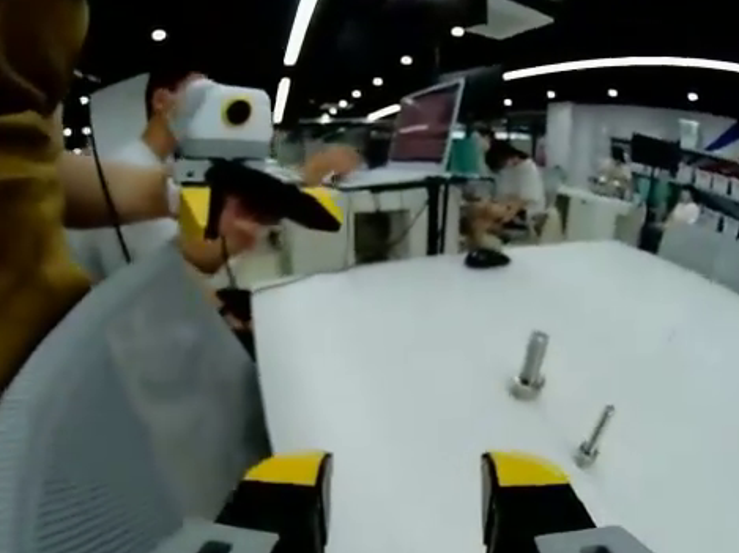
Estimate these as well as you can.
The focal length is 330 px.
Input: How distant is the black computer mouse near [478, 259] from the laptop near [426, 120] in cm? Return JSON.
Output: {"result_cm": 45.8}
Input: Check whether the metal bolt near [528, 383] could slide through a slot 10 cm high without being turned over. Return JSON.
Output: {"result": true}
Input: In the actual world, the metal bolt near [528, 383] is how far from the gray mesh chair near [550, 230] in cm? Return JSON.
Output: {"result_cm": 266.3}
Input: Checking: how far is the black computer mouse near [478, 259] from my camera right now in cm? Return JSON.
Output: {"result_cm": 65.8}
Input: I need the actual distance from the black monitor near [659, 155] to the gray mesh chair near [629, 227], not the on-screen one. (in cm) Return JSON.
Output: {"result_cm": 80.9}
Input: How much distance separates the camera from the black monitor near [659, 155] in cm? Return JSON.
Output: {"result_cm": 210.5}
